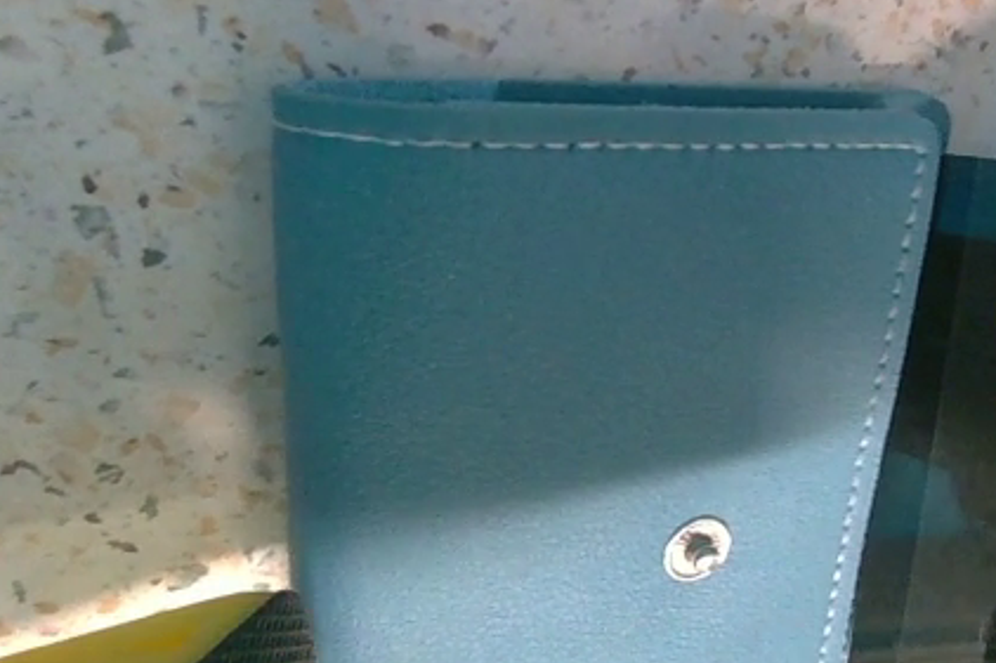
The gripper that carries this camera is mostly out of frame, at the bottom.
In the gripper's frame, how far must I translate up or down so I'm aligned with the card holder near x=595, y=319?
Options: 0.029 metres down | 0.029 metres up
0.029 metres up
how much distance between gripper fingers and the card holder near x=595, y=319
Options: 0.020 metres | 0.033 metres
0.033 metres
